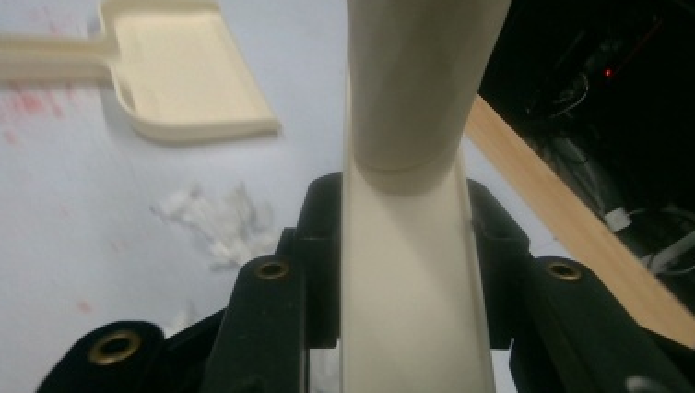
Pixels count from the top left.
Query: How far apart are the surface at <612, 192> and the surface at <109, 329> in real space, point to point? In millimeters, please. No need to be exact.
Result: 1816 millimetres.
Query: What's the length of the vector from the surface at <662, 251> to the surface at <673, 266>? In millimeters, please. No need to be exact.
Result: 58 millimetres.
Query: Does the surface at <585, 246> sit beyond the 750 millimetres mark from the camera? Reply YES or NO.
Result: NO.
Query: how far away is the surface at <23, 235> from the surface at <585, 246>
In millimeters, please. No need to be exact.
Result: 398 millimetres.
